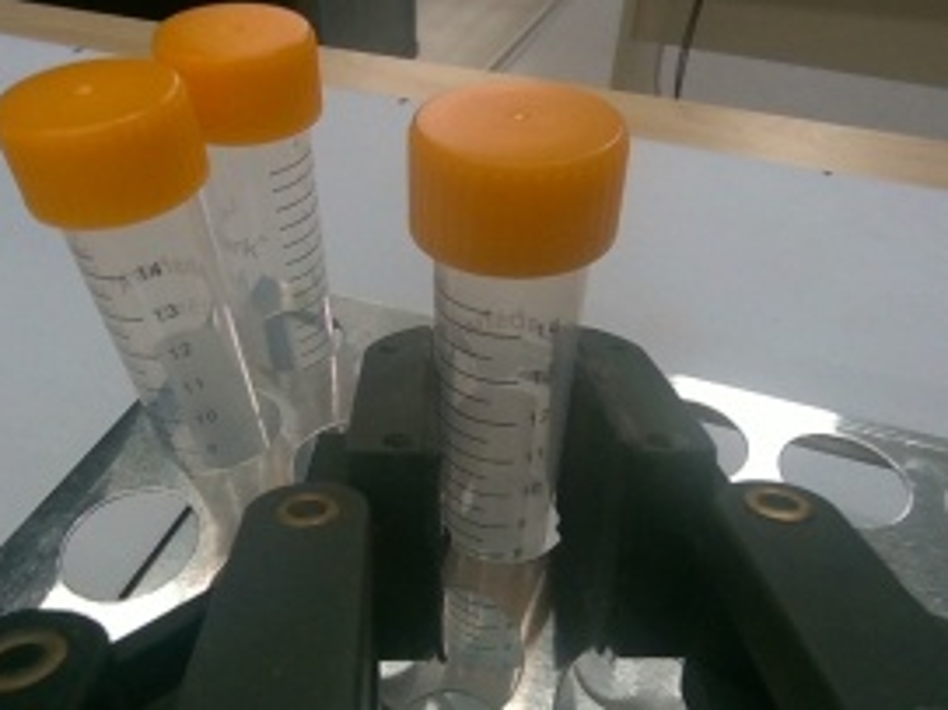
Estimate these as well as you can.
To grasp the orange cap at column 96, row 131, the gripper must open about 2.0cm.
Measured from the camera, the orange-capped tube at column 519, row 145 is 6.2cm away.
